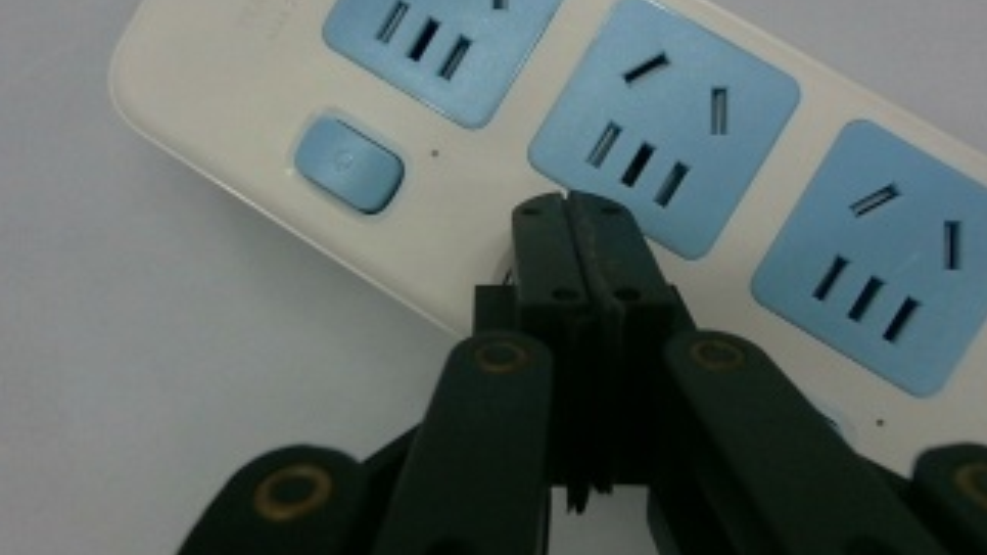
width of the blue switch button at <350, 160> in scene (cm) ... 1.0
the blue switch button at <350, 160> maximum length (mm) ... 19
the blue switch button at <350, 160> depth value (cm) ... 11.3
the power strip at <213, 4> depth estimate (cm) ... 11.9
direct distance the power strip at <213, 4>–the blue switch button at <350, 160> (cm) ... 3.9
